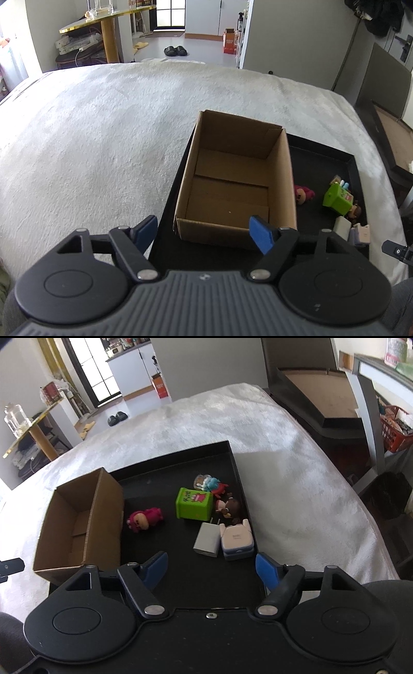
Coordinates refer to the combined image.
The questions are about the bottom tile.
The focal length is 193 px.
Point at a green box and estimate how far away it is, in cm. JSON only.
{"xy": [194, 503], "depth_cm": 29.0}
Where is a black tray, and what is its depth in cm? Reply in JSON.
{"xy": [186, 581], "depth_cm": 27.1}
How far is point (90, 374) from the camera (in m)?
2.12
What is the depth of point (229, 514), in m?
0.30
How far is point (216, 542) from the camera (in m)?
0.28
